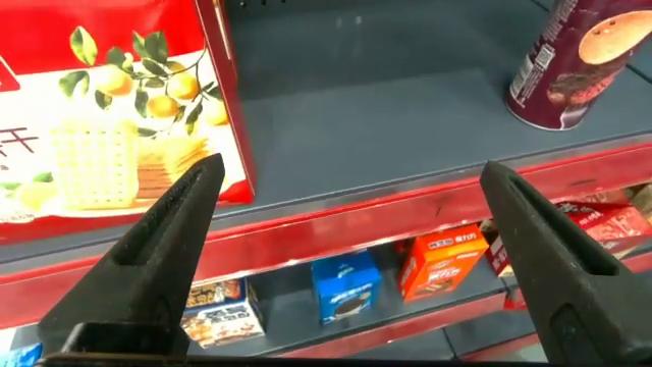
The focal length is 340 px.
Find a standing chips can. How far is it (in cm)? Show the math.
Pixel: (571, 62)
Edges: (541, 35), (615, 76)
Size in the image = √((615 - 541)² + (76 - 35)²) = 85 px
Real size ≈ 6.1 cm
Depth = focal length × real size / size in the image = 340 × 6.1 / 85 = 24.4 cm
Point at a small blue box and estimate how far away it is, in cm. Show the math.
Pixel: (346, 286)
Edges: (317, 293), (381, 280)
Size in the image = √((381 - 317)² + (293 - 280)²) = 65 px
Real size ≈ 9.8 cm
Depth = focal length × real size / size in the image = 340 × 9.8 / 65 = 51.3 cm
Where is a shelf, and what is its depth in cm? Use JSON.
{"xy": [387, 111], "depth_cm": 30.4}
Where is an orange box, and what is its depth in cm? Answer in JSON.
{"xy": [443, 261], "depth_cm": 49.9}
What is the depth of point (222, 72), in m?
0.178
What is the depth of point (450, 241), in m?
0.495
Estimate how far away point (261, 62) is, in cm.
35.3
